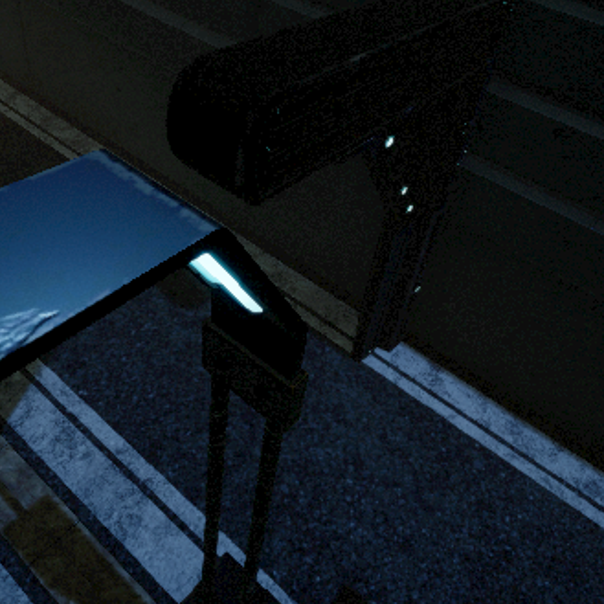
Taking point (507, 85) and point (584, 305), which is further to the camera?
point (584, 305)

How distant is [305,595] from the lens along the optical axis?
6.19 m

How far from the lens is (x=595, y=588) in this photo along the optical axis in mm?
6533

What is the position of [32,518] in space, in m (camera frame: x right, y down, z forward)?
(-2.65, 2.06, 6.37)

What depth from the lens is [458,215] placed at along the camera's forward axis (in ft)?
21.9

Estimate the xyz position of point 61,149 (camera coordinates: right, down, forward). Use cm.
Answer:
(-441, -288, 1072)

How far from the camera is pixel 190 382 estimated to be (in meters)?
7.66

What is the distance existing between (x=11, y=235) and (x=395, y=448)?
681cm

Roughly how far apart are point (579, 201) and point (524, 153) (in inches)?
28.4

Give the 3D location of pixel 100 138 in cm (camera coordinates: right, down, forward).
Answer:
(-387, -321, 1112)

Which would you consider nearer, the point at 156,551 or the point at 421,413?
the point at 156,551

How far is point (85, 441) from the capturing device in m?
6.99

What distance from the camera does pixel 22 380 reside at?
7.41 m

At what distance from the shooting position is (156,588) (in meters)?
6.13

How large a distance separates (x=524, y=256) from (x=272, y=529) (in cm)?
396

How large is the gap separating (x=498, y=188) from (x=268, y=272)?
4.06 metres

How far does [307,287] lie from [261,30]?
3807 millimetres

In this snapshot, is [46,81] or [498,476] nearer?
[498,476]

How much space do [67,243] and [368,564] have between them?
617cm

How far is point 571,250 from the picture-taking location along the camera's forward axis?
6028 millimetres

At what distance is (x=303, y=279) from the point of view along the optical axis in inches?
360

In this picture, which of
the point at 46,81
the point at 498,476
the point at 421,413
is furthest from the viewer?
the point at 46,81

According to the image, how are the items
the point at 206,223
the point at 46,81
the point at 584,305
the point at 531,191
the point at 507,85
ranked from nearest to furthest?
the point at 206,223 < the point at 507,85 < the point at 531,191 < the point at 584,305 < the point at 46,81
